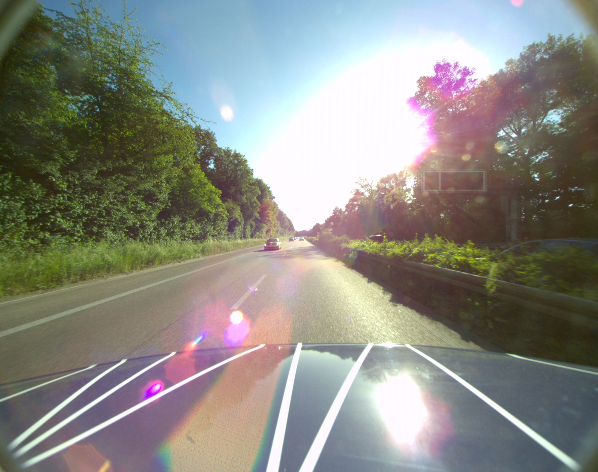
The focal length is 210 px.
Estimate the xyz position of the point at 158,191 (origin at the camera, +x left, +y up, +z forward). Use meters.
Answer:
(11.67, 3.89, 17.30)

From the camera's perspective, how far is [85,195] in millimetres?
11868

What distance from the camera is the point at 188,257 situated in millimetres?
15318

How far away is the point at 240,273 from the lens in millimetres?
9822

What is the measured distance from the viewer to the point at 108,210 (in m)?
12.9

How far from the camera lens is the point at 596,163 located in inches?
483

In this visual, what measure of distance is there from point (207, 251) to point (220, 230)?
11598 mm

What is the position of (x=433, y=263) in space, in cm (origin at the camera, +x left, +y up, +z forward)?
(-321, -60, 507)

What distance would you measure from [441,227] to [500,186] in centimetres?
1249

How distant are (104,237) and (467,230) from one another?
34333 millimetres

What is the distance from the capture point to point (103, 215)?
12.6 meters

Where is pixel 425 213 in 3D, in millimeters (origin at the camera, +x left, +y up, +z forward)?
(-21407, 4197, 35865)

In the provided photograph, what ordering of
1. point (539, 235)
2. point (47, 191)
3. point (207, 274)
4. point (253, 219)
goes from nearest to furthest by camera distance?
point (207, 274) < point (47, 191) < point (539, 235) < point (253, 219)

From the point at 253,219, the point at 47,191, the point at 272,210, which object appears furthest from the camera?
the point at 272,210

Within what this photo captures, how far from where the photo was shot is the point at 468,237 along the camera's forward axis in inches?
975

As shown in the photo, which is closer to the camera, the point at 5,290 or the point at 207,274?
the point at 5,290

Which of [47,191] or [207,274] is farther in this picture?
[47,191]

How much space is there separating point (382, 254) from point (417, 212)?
33063 millimetres

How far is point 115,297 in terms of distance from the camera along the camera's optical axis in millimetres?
6343

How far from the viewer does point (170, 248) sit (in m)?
16.3

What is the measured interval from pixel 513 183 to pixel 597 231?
777 cm

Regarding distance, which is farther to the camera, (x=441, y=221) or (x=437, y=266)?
(x=441, y=221)

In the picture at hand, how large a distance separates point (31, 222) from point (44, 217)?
58cm
